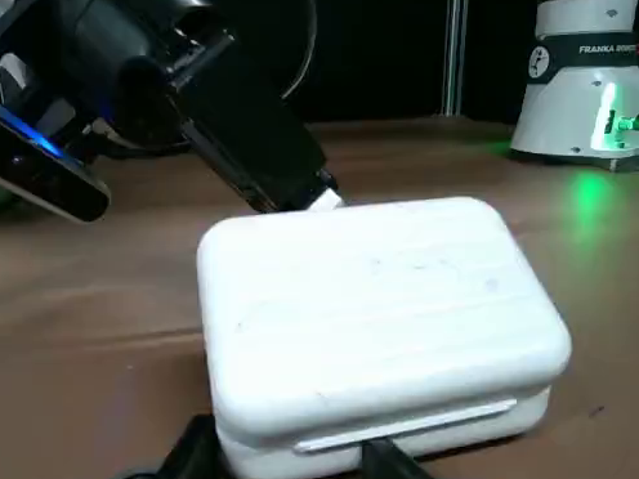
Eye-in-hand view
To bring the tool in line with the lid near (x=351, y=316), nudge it right.
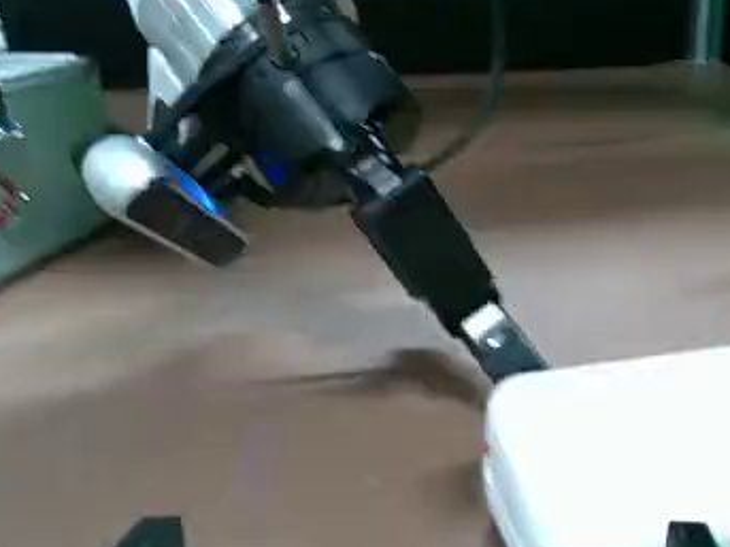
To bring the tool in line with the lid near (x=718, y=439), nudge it right.
